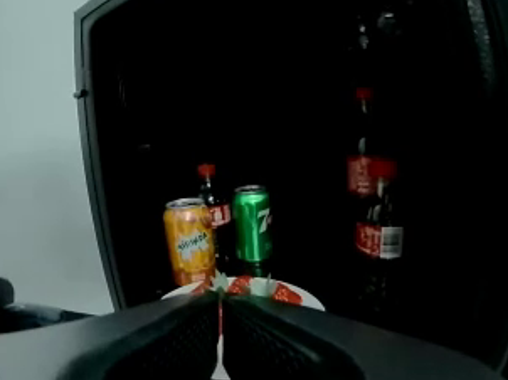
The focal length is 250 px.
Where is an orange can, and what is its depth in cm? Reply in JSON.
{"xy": [187, 241], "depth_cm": 30.4}
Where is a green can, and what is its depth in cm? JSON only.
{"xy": [253, 222], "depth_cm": 36.1}
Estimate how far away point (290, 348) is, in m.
0.07
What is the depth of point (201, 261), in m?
0.31
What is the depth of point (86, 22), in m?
0.24
